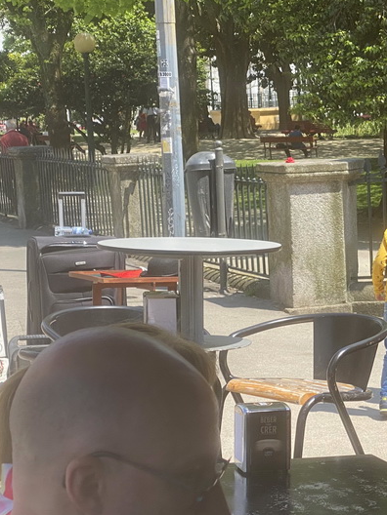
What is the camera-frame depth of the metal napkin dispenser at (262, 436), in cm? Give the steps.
Edge pixels: (262, 402), (262, 480)
Physical span across the view ≈ 24.1 cm
Span in pixels = 480 - 402 = 78 px
Focal length ≈ 1180 px
Distance from the camera = focal length * physical span / span in pixels = 1180 * 24.1 / 78 = 364.6 cm
